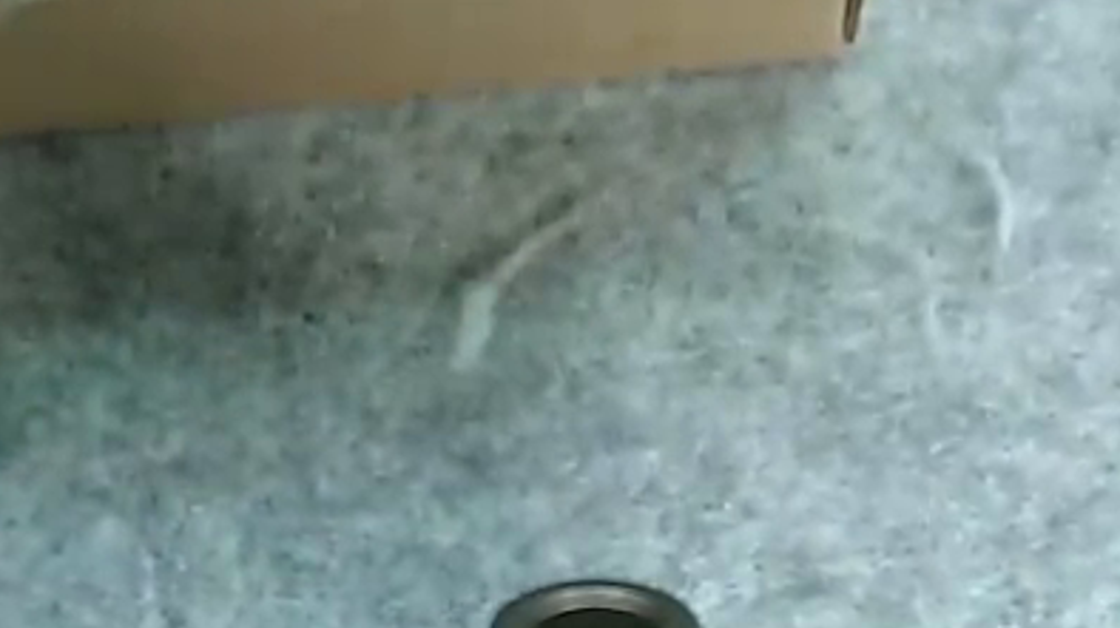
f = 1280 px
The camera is 15.4 cm above the work surface.
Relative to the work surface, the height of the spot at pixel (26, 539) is 0.0 cm.
